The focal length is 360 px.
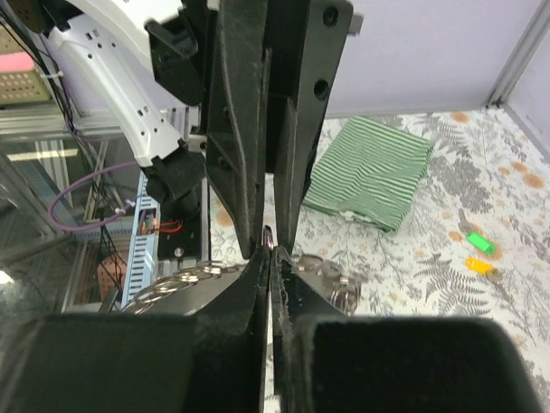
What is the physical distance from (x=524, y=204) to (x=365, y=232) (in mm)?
321

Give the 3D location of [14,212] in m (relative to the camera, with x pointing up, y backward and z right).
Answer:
(-0.011, -0.663, -0.493)

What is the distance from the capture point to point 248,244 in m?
0.150

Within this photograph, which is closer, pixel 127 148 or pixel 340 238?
pixel 340 238

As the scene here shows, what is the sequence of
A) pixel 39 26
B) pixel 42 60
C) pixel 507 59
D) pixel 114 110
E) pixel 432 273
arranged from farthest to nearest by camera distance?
pixel 507 59, pixel 42 60, pixel 432 273, pixel 114 110, pixel 39 26

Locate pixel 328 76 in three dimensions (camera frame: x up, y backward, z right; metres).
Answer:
(0.062, -0.170, 0.026)

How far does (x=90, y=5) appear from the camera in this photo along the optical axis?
339 mm

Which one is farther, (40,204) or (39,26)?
(40,204)

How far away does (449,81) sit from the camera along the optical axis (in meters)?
0.847

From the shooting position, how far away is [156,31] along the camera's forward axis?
0.293 m

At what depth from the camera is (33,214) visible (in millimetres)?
664

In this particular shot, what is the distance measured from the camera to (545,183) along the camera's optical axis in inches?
27.40

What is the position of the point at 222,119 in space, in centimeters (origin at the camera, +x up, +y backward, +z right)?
(4.6, -18.8, -2.8)

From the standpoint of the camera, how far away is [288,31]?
0.561ft

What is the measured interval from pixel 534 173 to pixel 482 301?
1.124 feet

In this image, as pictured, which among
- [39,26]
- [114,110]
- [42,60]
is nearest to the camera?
[39,26]

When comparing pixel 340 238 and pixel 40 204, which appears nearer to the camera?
pixel 340 238

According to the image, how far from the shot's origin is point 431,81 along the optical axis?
0.840 m

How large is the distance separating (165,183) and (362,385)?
1.656ft

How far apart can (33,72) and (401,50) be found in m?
0.801

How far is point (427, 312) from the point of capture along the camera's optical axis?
20.72 inches

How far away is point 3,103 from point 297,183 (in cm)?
94.7

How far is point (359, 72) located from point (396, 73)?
9.0cm
